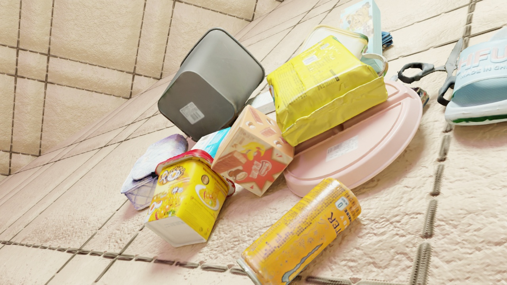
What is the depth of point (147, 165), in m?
0.803
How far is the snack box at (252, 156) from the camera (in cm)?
57.5
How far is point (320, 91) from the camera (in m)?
0.552
